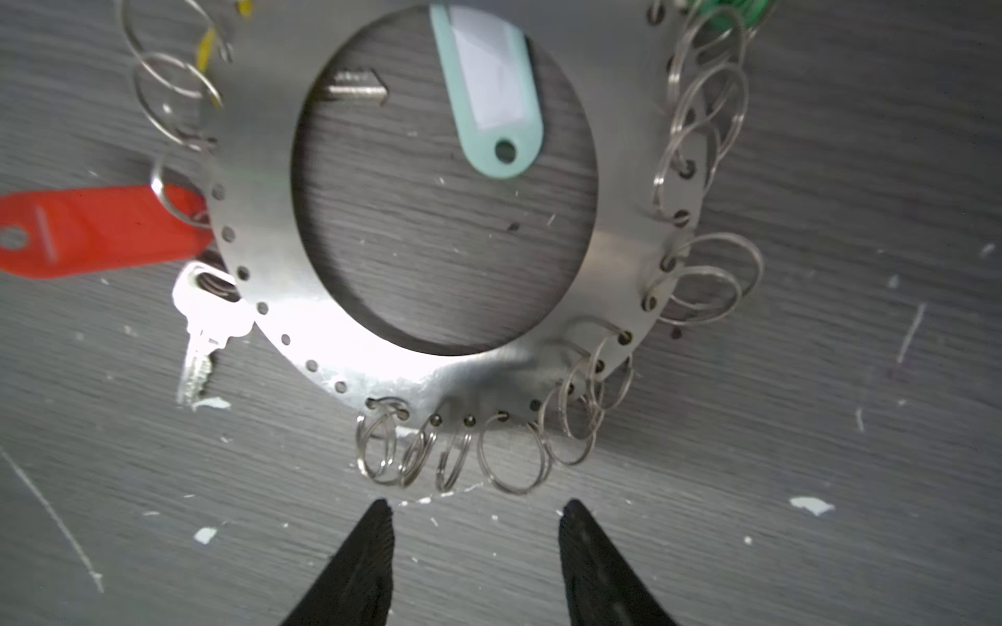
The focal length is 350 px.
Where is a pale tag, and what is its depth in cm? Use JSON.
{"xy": [491, 92], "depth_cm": 9.0}
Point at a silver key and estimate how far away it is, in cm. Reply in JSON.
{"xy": [209, 320], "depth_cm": 12.2}
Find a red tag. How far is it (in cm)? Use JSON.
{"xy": [98, 230], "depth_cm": 9.6}
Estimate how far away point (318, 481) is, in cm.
13.5
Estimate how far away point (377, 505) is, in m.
0.088
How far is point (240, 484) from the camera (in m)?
0.140
